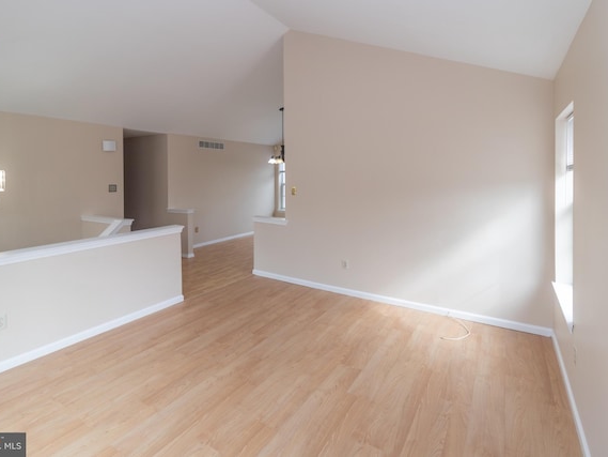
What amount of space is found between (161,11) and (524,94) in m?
3.77

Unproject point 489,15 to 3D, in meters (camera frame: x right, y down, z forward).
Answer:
(1.27, -1.45, 2.36)

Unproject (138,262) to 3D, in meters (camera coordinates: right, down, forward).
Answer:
(-1.81, 0.37, 3.64)

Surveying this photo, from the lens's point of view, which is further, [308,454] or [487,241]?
[487,241]

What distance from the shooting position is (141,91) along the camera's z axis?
5079 millimetres

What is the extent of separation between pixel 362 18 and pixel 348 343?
3093 mm

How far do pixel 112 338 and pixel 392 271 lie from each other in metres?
3.15

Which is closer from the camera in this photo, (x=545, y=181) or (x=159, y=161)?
(x=545, y=181)

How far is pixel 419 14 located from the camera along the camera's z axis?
2.75 m

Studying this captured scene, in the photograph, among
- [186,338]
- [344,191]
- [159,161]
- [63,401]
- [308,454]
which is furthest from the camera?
[159,161]

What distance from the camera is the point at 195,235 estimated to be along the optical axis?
24.9ft

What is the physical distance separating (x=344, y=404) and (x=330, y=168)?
3.03 meters

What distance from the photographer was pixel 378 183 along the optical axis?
4246mm

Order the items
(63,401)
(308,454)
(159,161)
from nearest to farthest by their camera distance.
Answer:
(308,454) < (63,401) < (159,161)

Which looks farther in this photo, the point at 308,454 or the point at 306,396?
the point at 306,396

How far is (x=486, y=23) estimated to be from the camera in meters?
2.49

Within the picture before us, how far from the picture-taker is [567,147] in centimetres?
310

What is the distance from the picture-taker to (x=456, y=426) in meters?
2.14

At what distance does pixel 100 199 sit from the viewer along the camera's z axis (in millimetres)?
6045

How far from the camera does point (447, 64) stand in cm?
366

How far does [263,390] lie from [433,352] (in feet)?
5.16

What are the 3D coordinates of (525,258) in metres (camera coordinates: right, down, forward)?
(2.20, 0.30, 3.44)

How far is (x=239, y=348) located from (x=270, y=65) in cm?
443
